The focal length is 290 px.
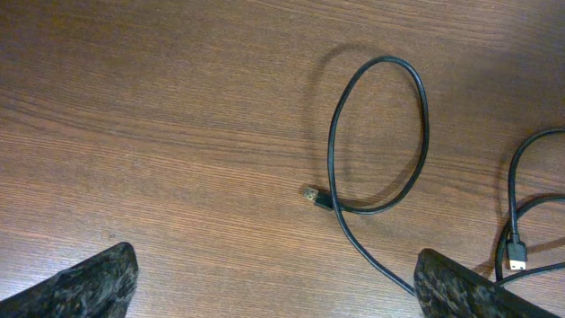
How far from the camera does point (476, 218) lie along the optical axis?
0.30 m

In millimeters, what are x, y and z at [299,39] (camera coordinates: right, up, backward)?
(19, 127, -311)

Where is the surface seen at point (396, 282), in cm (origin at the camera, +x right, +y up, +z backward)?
(11.3, -12.2, -28.5)

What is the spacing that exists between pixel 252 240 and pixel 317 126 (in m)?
0.13

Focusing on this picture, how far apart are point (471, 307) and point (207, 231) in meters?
0.25

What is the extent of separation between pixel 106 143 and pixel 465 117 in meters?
0.37

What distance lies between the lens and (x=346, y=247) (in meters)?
0.29

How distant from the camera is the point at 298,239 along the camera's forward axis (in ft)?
0.94

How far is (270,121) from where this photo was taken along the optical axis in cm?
30.0

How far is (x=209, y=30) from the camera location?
1.010ft

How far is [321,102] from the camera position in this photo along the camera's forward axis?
0.30 m

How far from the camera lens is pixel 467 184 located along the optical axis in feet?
0.99

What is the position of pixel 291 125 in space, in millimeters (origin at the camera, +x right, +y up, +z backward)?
(10, 34, -300)

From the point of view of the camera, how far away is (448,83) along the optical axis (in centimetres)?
31.2

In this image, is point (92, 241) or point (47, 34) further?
point (47, 34)

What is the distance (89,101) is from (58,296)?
29.1 cm

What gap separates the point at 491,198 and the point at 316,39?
249 millimetres

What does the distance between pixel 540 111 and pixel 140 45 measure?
43.4cm

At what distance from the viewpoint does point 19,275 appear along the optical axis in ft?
0.90

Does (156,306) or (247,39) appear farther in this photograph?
(247,39)
